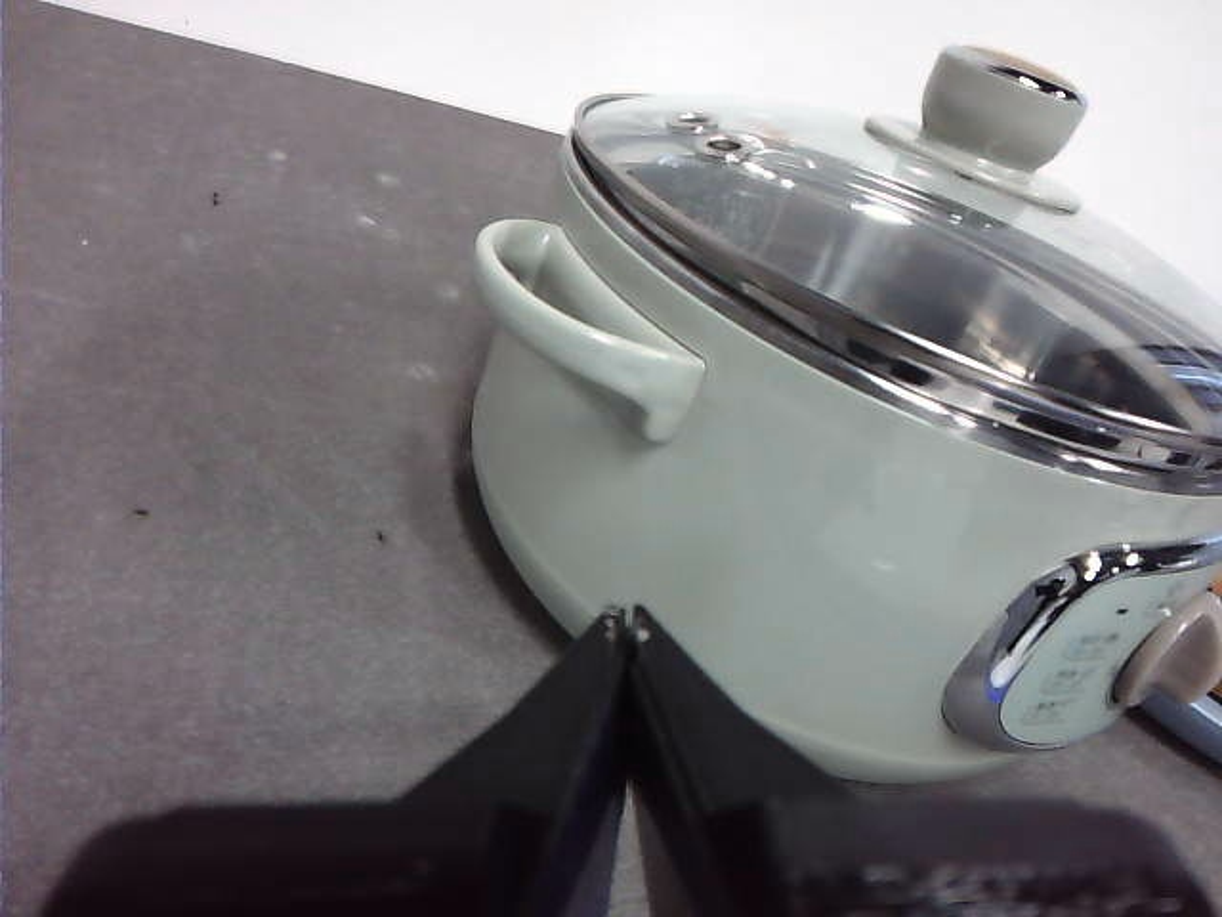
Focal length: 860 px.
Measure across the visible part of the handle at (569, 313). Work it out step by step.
True size: about 7.1 cm
Edges: (482, 231), (682, 418)
Size in pixels = sqrt((682 - 482)^2 + (418 - 231)^2) = 274 px
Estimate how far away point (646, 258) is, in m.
0.213
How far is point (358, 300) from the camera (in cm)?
41.7
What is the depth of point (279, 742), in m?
0.227
